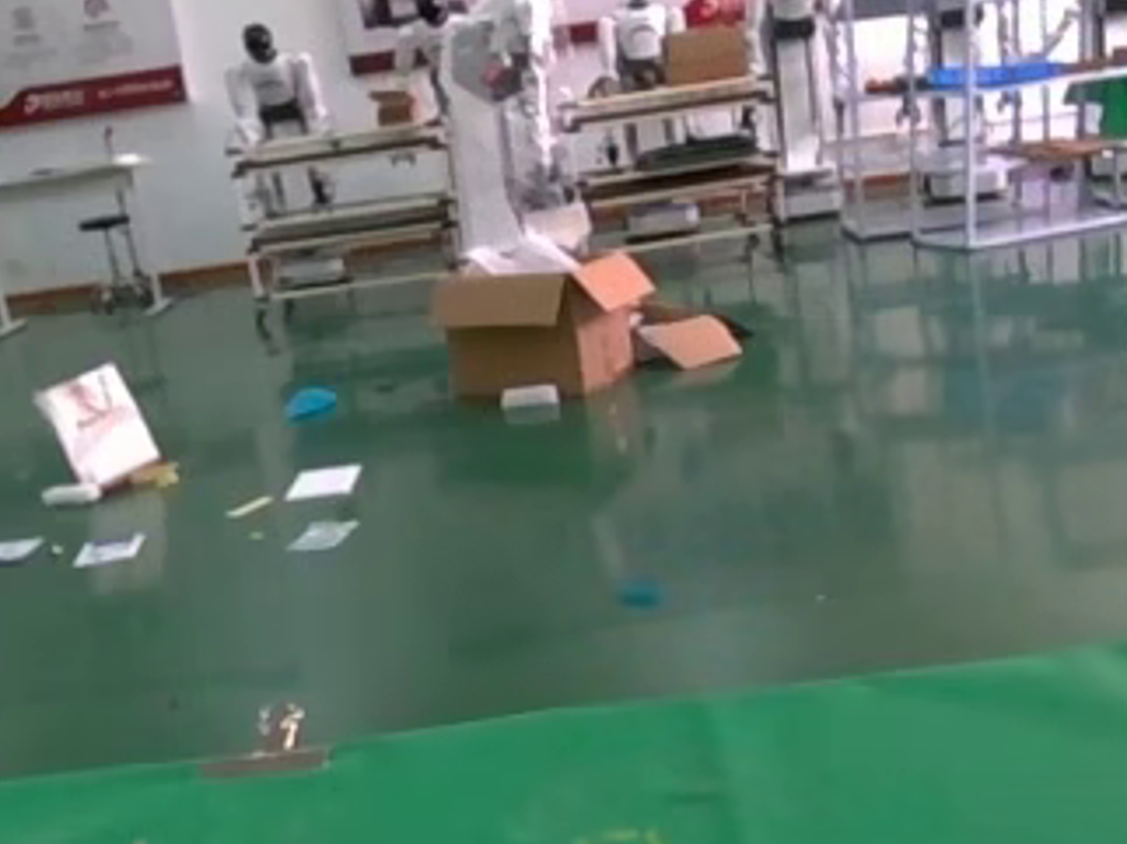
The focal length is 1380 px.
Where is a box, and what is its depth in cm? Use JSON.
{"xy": [526, 327], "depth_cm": 446.0}
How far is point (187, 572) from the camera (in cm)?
356.0
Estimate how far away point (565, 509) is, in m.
3.71
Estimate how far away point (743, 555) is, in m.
3.26
